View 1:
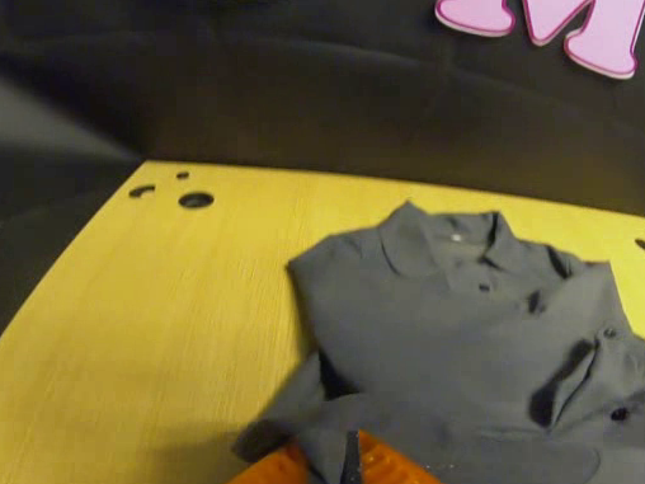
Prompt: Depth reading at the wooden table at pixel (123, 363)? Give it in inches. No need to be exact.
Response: 13 in

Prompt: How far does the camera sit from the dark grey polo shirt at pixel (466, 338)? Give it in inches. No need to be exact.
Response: 15 in

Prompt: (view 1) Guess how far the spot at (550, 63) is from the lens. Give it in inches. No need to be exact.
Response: 19 in

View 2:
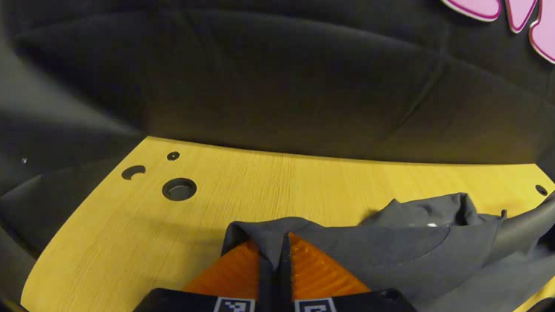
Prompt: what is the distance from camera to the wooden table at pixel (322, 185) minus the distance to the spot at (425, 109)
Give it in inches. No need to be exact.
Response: 3 in

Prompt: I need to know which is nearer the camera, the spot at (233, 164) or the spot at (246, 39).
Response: The spot at (246, 39)

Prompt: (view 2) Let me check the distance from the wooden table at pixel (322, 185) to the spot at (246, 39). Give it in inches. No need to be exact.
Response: 10 in

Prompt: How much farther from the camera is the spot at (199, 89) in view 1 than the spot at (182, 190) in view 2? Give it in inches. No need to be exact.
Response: 8 in

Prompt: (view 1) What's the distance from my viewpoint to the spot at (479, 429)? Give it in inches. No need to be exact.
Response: 11 in

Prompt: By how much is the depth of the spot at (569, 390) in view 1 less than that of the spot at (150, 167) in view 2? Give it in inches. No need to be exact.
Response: 3 in

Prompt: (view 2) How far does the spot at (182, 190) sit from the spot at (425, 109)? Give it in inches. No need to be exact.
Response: 15 in

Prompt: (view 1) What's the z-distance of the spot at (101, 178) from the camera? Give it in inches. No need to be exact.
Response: 25 in

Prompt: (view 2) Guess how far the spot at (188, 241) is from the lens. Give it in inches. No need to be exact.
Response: 11 in

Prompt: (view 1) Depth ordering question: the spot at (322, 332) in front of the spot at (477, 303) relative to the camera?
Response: Yes

